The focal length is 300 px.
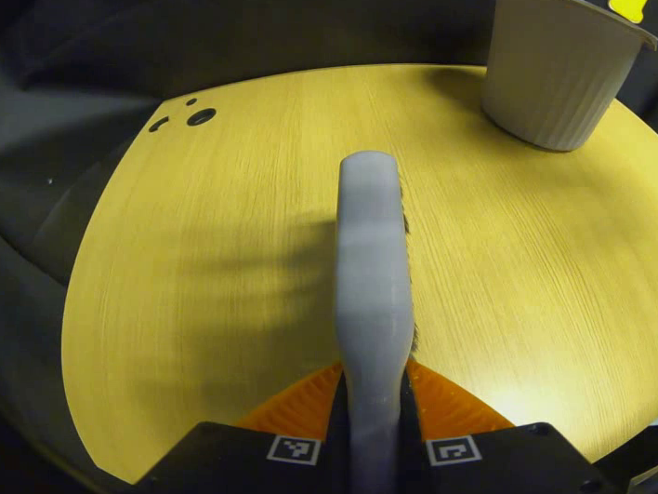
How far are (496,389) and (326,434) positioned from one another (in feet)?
0.477

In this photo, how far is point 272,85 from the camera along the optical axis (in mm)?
404

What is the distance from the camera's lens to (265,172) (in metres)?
0.293

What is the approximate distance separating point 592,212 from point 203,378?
41.0 cm

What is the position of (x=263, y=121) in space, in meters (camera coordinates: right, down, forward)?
(-0.091, -0.182, 0.349)

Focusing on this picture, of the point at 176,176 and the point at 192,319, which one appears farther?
the point at 176,176

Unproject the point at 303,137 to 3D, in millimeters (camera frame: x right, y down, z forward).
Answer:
(-33, -143, 323)

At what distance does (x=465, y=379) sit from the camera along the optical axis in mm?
171

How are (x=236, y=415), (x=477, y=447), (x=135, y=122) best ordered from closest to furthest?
(x=477, y=447)
(x=236, y=415)
(x=135, y=122)

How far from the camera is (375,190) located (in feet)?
0.471

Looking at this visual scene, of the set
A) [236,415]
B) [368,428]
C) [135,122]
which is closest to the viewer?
[368,428]

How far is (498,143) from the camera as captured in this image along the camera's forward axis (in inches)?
11.37

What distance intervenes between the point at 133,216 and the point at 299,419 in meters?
0.292

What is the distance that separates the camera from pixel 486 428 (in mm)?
76

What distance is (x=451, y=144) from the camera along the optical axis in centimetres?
29.6

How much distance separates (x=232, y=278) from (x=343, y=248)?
13.1 cm

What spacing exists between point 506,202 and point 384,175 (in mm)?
173

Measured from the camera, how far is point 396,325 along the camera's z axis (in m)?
0.116

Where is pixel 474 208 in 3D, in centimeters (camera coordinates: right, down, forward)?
(13.3, -3.9, 24.7)

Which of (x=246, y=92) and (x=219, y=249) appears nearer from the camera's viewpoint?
(x=219, y=249)

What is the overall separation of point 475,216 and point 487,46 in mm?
398

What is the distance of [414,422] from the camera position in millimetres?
89

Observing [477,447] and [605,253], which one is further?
[605,253]
